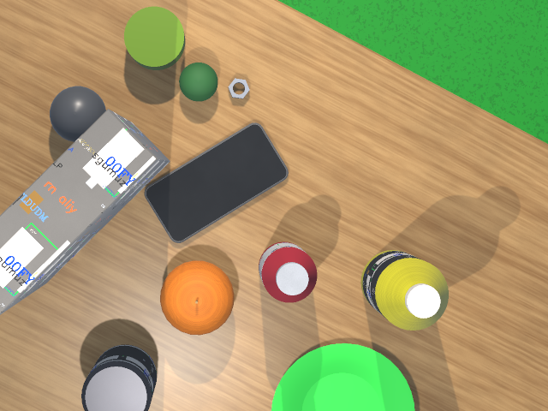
Depth estimate for the bottle near (405, 289), please.
=> 1.13 m
From where this photo was taken, how far away is the phone near (216, 182)?
=> 1.28 m
The cylinder near (154, 38) vs point (539, 11), which is nearer the lens?
=> the cylinder near (154, 38)
How far off is the cylinder near (154, 38) from point (74, 130)?
=> 0.12 m
What's the camera's distance to the nut near (239, 95)?
=> 1.27 m
What is the distance between the camera and point (175, 324)?
=> 1.23 m
Could you estimate how far point (516, 54) is from the camera?
=> 2.09 m
